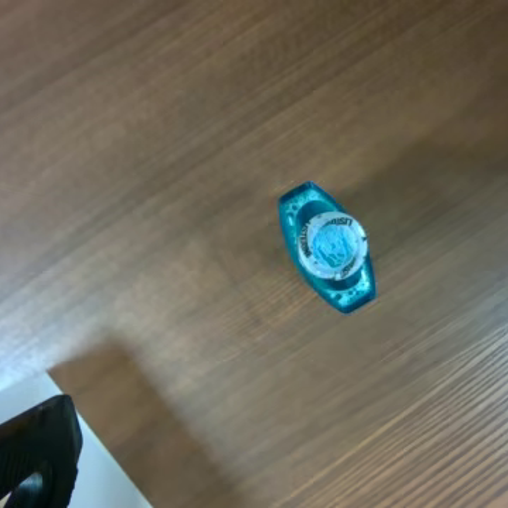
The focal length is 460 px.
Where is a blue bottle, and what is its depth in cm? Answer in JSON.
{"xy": [323, 233], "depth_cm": 20.8}
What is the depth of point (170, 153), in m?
0.381
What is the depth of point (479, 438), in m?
0.378
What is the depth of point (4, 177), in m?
0.380
